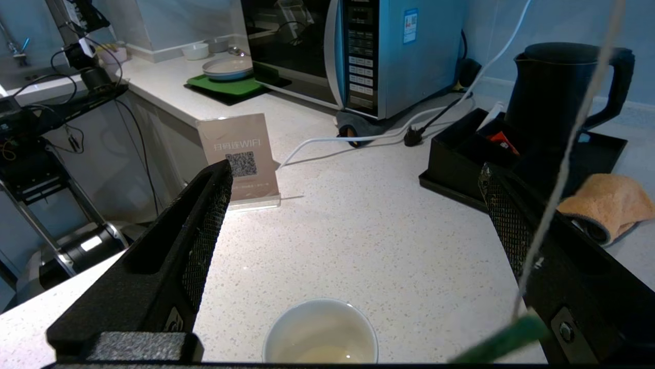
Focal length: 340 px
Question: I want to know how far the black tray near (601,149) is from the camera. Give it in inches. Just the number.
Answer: 24.8

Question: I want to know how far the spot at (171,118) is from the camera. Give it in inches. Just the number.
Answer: 44.9

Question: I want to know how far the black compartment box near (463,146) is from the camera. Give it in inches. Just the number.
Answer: 20.9

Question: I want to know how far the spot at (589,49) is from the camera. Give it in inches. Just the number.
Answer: 21.0

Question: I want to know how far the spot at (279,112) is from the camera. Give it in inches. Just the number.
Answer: 35.0

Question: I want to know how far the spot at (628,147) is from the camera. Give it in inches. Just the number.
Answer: 25.5

